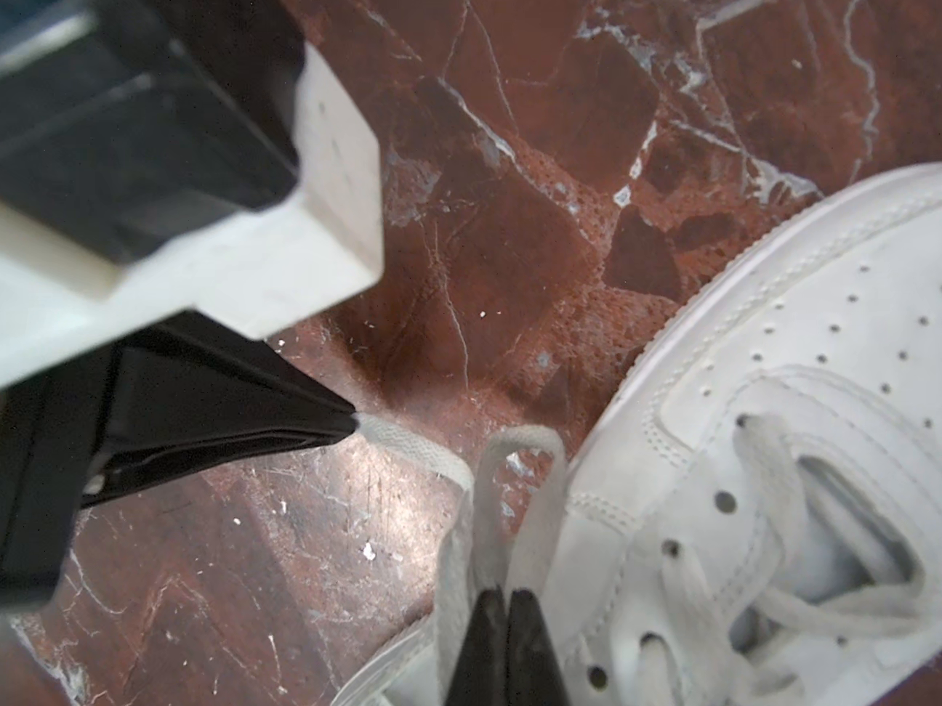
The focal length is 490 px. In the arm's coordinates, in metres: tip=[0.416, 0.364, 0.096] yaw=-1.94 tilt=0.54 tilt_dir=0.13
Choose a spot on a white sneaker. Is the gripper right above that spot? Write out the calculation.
White sneaker: pixel (868, 420)
Where the gripper would land: (560, 482)
Offset right in the image ≈ 0.068 m
Offset up in the image ≈ 0.035 m
Image right, in the arm's axes = (cos(yaw), sin(yaw)) = (cos(-1.94), sin(-1.94)) = (-0.361, -0.933)
Image up, in the arm's axes = (-sin(yaw), cos(yaw)) = (0.933, -0.361)
Move = offset right × image right + offset up × image up = 0.068 × (-0.361, -0.933) + 0.035 × (0.933, -0.361) = (0.008, -0.076) m
New position = tip + move = (0.416, 0.364) + (0.008, -0.076) = (0.424, 0.288) m
Length of the move = √(0.008² + (-0.076)²) = 0.076 m
Lined up (within 0.02 m)? 0.076 ≥ 0.02, so no
